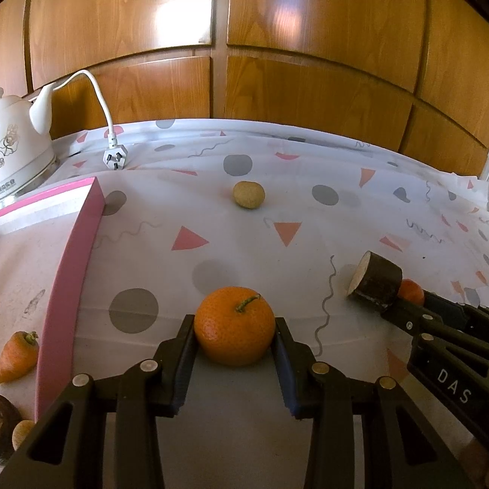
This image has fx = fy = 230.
To grasp the small tan round fruit, the gripper must open about twenty-eight millimetres.
The orange mandarin is roughly thirty-seven millimetres across.
The camera depth at the orange mandarin is ninety-five millimetres.
Of the small tan round fruit and the pink tray, nearest the camera position is the pink tray.
